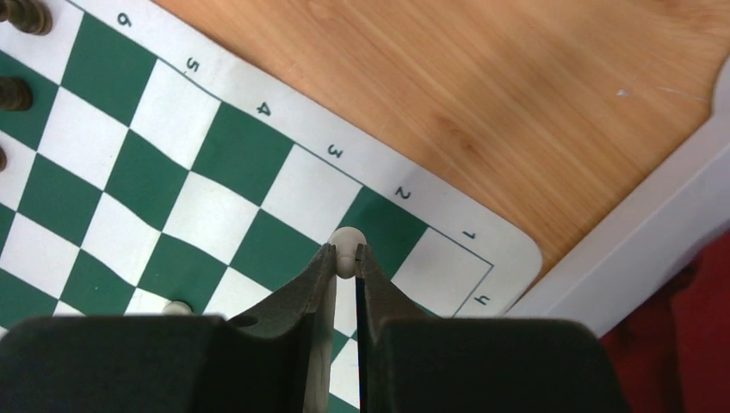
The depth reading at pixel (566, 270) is 17 centimeters.
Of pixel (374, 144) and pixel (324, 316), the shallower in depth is pixel (324, 316).
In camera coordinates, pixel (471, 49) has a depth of 16 centimeters.
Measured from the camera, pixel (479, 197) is 17 centimeters away.
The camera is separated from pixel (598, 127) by 16 centimeters.
